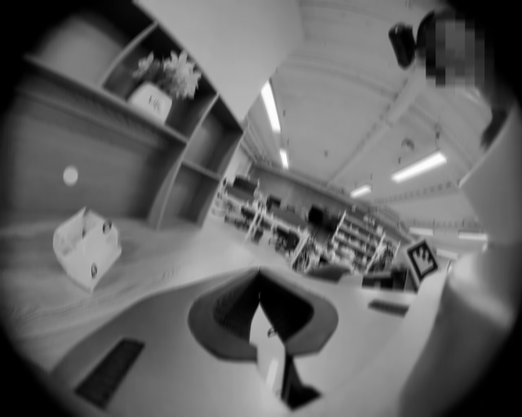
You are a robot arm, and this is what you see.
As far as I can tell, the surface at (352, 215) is 421 cm from the camera.
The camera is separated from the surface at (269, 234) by 431 cm.
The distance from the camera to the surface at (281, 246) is 329 cm.
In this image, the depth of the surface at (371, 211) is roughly 397 cm.
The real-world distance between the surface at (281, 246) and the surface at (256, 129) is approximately 345 cm.
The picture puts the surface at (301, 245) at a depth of 233 cm.
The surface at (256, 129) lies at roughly 326 cm from the camera.
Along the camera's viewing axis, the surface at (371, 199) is 379 cm out.
